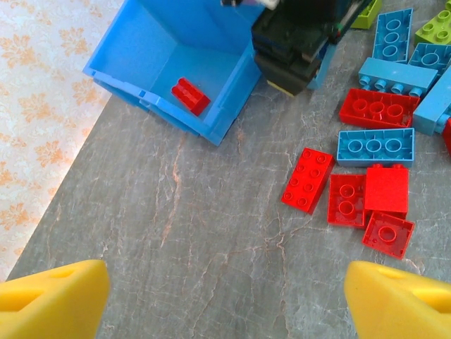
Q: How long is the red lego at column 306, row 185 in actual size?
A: roughly 0.062 m
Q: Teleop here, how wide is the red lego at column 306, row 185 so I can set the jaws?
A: roughly 0.034 m
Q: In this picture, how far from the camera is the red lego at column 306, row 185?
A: roughly 0.283 m
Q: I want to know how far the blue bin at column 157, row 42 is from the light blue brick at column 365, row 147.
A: roughly 0.382 m
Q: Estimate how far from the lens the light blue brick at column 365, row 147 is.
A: roughly 0.272 m
